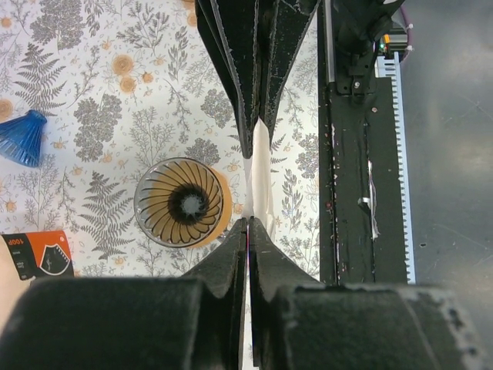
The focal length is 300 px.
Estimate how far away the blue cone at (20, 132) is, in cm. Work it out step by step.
Real span ≈ 8.3 cm
Edge pixels: (16, 161), (24, 115)
Apparent span = √((24 − 16)² + (161 − 115)²) = 47 px
Distance = focal length × real span ÷ apparent span = 300 × 8.3 ÷ 47 = 53.0 cm
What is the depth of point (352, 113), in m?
0.535
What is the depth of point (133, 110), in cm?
55.0
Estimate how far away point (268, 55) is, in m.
0.120
